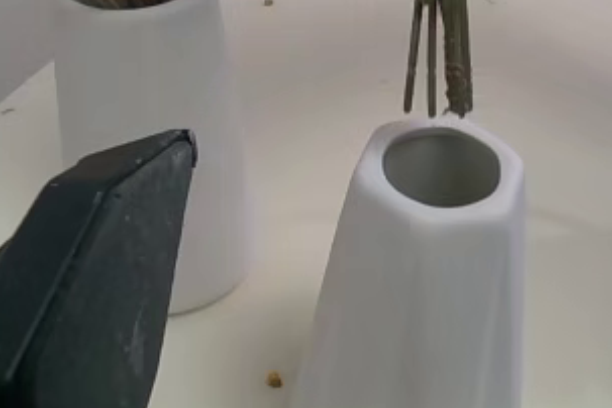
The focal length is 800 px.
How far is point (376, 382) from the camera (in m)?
0.200
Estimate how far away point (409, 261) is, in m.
0.179
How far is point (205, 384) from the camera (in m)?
0.284
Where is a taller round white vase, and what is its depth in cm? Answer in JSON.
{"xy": [142, 73], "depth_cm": 25.1}
